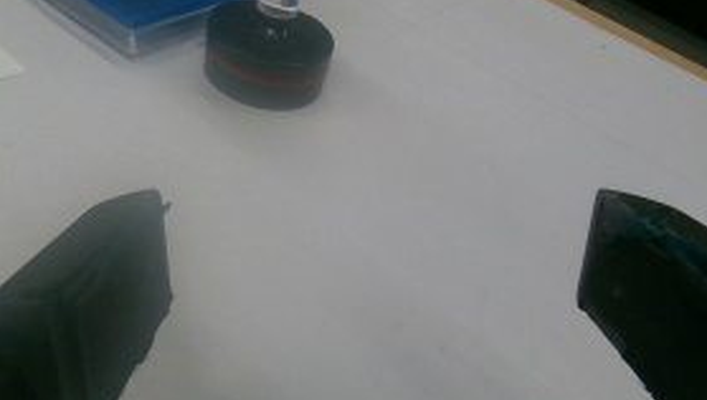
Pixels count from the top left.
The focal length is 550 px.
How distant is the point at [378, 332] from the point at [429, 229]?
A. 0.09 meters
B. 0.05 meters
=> B
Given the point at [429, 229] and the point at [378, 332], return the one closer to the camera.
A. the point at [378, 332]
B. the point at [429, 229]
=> A
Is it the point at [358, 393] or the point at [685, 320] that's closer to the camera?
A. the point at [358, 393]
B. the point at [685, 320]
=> B
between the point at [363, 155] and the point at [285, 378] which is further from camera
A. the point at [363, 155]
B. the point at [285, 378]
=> A
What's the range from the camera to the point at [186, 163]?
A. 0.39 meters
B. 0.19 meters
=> B
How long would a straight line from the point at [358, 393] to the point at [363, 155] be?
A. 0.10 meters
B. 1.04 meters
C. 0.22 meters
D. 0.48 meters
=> A
